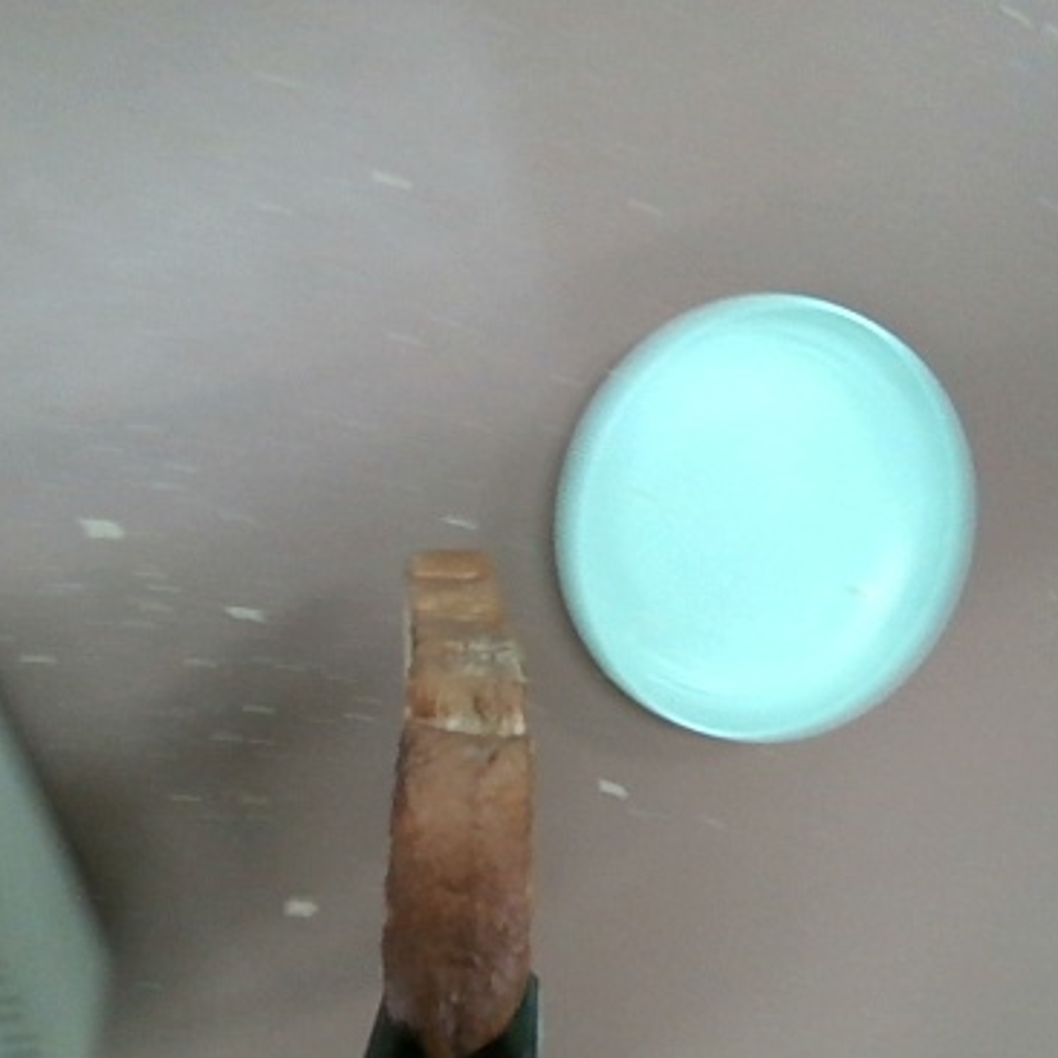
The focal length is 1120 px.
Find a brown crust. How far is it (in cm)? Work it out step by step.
Location: (458, 871)
Edges: (394, 812), (530, 812)
Size in pixels = 530 - 394 = 136 px
Real size ≈ 1.7 cm
Depth = focal length * real size / size in pixels = 1120 * 1.7 / 136 = 14.0 cm
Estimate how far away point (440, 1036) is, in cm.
13.3
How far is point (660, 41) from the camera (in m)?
0.469
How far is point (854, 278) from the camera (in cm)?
51.4
